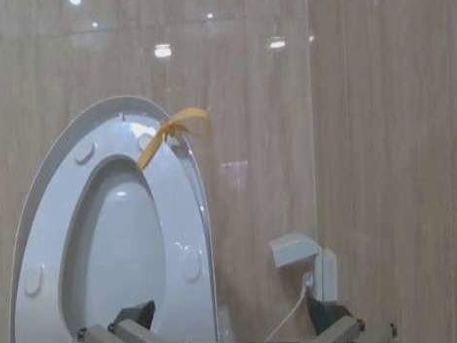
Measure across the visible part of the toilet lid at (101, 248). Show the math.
Physical span ≈ 37.9 cm
Opposite edges: (14, 255), (210, 241)
Apparent span = √((210 − 14)² + (255 − 241)²) = 196 px
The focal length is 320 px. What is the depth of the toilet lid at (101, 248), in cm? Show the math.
Distance = focal length × physical span / apparent span = 320 × 37.9 / 196 = 61.9 cm
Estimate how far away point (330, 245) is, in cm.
86.9
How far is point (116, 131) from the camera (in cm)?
67.9
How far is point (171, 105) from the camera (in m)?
0.951
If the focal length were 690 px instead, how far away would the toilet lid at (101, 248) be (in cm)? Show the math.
Distance = focal length × physical span / apparent span = 690 × 37.9 / 196 = 133.4 cm
